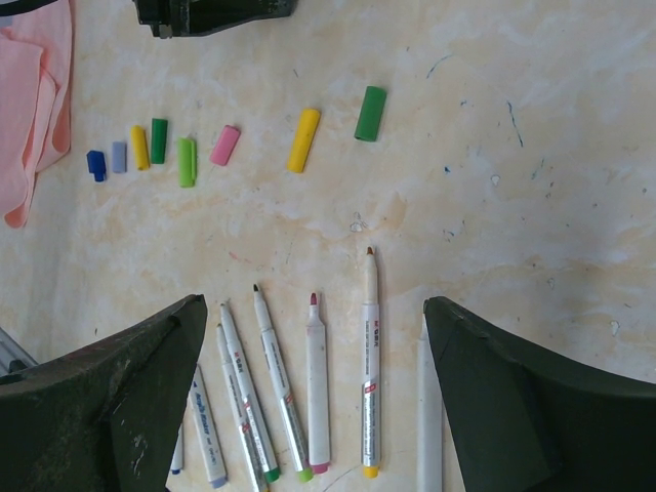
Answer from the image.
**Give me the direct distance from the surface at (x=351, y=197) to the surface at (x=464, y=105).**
8.3 centimetres

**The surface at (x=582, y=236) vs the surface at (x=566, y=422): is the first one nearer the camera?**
No

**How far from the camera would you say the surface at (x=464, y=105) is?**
21.1 centimetres

